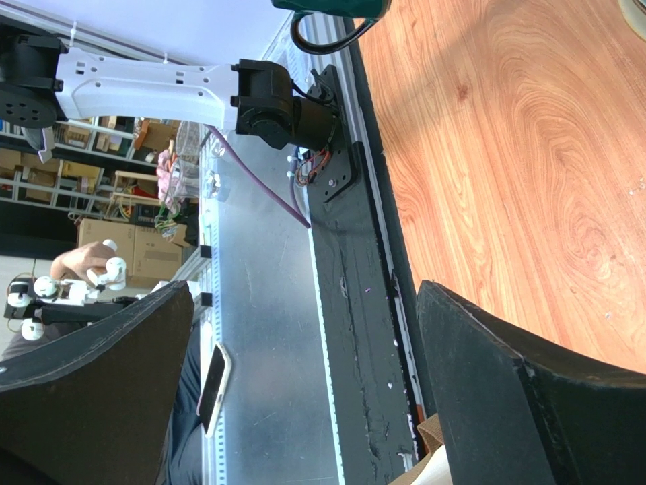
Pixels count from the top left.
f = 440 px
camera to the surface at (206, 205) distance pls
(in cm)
It's 103.4 centimetres away.
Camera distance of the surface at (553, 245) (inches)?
13.0 inches from the camera.
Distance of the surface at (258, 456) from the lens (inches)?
Maybe 26.0 inches.
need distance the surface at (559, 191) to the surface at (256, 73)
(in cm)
roughly 34.8 centimetres
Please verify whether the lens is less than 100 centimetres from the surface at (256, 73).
yes
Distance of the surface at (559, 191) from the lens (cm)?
It's roughly 33.2 centimetres from the lens.
